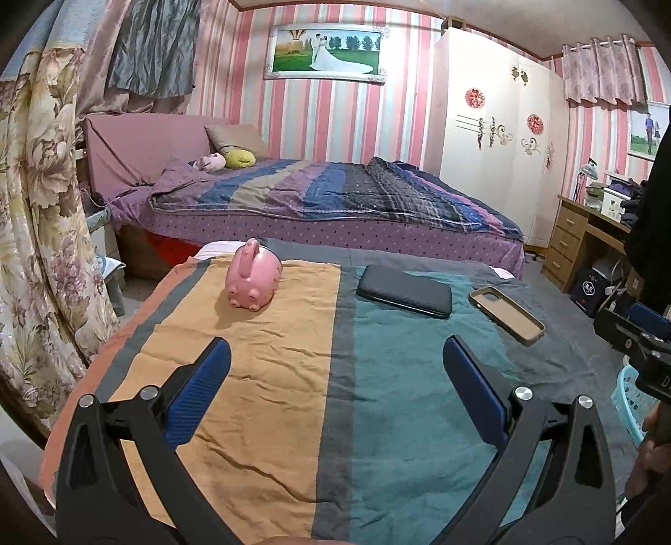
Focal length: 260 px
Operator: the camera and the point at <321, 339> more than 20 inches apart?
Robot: no
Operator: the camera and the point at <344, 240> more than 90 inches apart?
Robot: no
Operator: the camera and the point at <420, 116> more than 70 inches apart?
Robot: yes
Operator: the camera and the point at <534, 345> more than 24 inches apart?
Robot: no
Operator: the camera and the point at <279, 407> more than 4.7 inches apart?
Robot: yes
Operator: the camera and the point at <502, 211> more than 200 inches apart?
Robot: no
